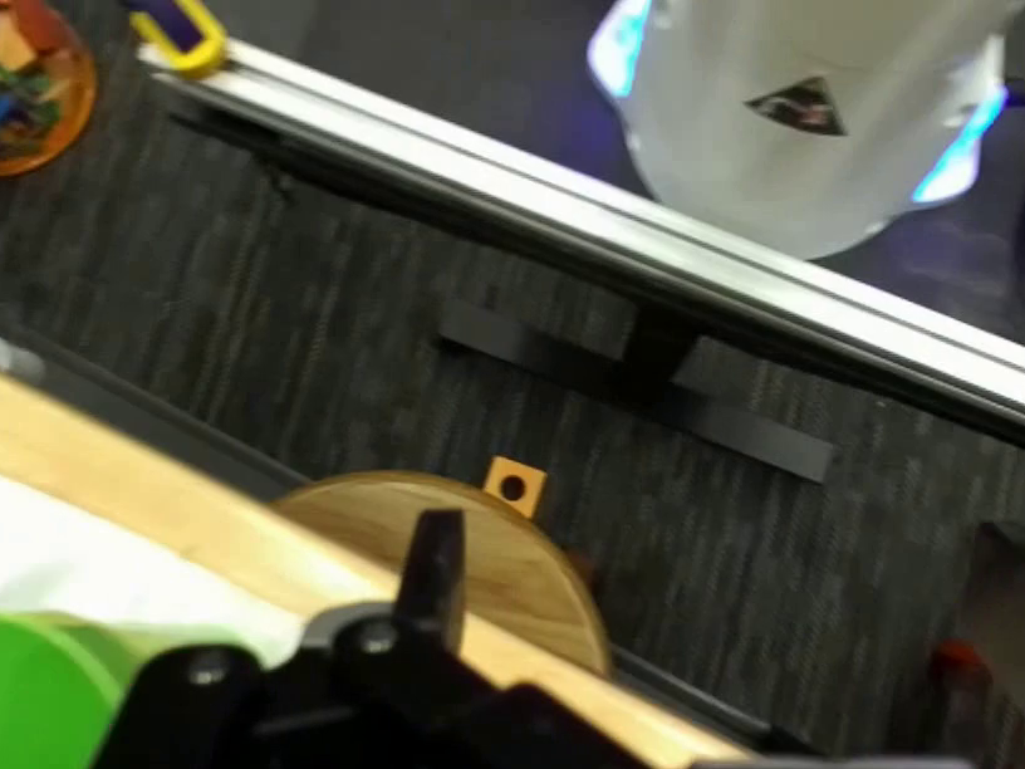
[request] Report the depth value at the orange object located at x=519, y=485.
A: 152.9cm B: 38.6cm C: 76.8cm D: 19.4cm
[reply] A: 152.9cm
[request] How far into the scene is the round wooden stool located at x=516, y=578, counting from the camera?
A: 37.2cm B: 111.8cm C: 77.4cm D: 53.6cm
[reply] C: 77.4cm
